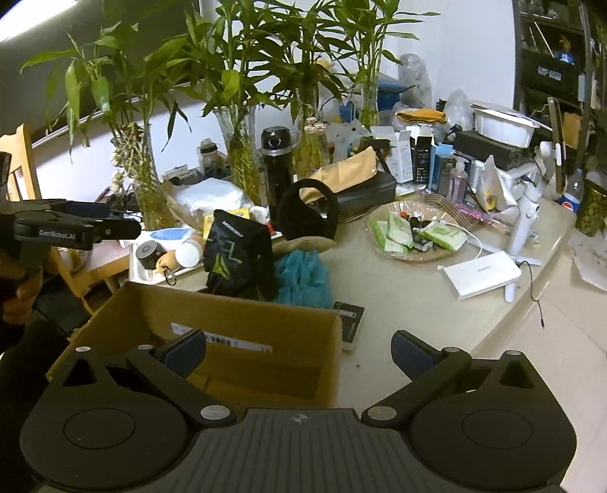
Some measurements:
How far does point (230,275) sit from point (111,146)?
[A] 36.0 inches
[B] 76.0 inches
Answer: [A] 36.0 inches
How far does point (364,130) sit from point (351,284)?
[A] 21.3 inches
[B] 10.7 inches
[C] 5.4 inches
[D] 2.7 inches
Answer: [A] 21.3 inches
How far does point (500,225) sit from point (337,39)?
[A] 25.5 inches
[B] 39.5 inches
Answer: [A] 25.5 inches
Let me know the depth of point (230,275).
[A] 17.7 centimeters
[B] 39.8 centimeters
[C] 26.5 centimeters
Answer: [B] 39.8 centimeters
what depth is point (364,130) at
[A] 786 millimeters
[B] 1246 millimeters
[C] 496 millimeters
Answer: [A] 786 millimeters
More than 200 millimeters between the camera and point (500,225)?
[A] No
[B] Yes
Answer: [B] Yes
